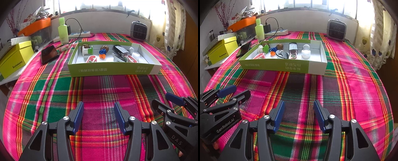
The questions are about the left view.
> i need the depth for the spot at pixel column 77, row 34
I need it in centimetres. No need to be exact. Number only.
38
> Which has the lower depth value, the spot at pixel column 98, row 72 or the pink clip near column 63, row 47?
spot at pixel column 98, row 72
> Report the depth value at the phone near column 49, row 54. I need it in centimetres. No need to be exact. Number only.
25
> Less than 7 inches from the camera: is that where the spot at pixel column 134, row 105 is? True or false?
true
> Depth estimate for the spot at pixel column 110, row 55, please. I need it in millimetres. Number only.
233
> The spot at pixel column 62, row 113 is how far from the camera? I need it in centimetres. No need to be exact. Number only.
12
